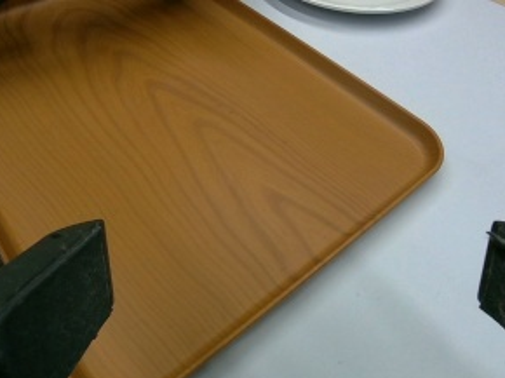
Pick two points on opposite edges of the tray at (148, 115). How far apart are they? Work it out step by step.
Real size ≈ 26.8 cm
Edges: (1, 252), (316, 52)
Apparent size = √((316 - 1)² + (252 - 52)²) = 373 px
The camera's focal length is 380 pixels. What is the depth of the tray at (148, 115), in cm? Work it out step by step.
Distance from the camera = focal length × real size / apparent size = 380 × 26.8 / 373 = 27.3 cm
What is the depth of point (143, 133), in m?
0.267
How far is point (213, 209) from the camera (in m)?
0.231
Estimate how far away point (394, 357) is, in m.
0.187
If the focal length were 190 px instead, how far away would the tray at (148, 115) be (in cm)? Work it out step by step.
Distance from the camera = focal length × real size / apparent size = 190 × 26.8 / 373 = 13.7 cm
